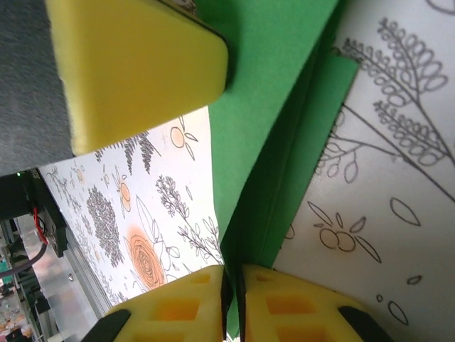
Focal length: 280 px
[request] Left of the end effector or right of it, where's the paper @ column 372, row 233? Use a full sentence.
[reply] Aligning the TCP with the paper @ column 372, row 233 requires a shift to the right.
